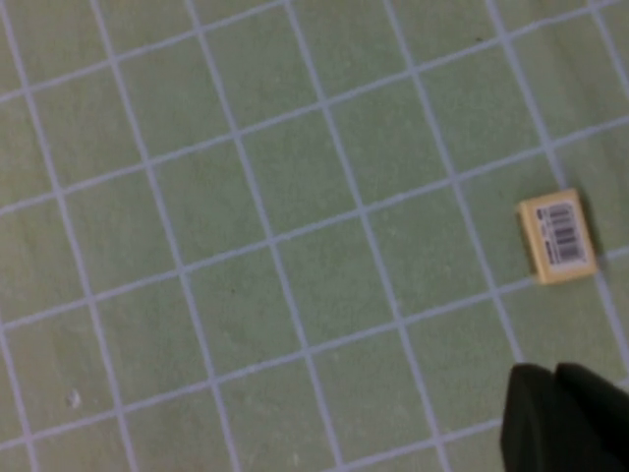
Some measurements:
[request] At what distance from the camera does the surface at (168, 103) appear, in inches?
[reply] About 10.5 inches
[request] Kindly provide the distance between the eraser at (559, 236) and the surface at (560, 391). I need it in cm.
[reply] About 16.1 centimeters
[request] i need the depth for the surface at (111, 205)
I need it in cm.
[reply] About 26.5 centimeters
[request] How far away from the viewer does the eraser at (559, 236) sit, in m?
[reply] About 0.248 meters
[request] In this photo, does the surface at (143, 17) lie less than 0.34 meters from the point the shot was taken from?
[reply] Yes
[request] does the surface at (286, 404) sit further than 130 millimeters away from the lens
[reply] Yes
